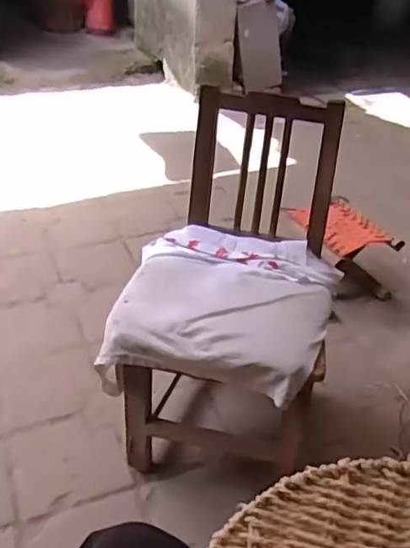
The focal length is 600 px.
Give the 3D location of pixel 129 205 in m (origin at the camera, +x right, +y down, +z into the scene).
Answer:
(-0.255, -0.230, 2.041)

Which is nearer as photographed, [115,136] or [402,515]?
[402,515]

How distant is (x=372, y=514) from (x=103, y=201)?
5.886ft

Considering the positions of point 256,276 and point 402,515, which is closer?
point 402,515

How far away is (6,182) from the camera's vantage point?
2.435 metres

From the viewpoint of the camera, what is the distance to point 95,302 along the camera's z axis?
1559mm

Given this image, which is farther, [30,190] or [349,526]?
[30,190]

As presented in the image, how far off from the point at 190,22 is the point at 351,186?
3.445 feet

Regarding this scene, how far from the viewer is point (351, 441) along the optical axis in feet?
3.783

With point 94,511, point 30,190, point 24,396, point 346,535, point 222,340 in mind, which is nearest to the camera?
point 346,535

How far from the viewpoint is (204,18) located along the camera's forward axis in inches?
105.27

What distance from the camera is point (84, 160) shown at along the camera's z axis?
2.450 m

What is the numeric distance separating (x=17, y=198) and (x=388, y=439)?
176.6 centimetres

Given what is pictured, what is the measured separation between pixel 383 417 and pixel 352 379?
11.10 inches

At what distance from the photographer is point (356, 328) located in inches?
59.43

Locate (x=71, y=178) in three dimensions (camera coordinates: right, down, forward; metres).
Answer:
(-0.520, -0.370, 2.372)

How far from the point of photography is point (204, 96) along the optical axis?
108.1 centimetres

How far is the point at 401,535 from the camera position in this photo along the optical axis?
392 millimetres

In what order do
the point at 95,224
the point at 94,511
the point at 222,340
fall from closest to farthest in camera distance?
the point at 222,340, the point at 94,511, the point at 95,224

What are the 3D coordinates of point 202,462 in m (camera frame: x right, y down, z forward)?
(-0.006, 0.372, 1.172)

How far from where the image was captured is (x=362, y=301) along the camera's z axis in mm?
1601

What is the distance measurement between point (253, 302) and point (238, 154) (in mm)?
1698

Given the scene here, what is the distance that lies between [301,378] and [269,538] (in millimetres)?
493
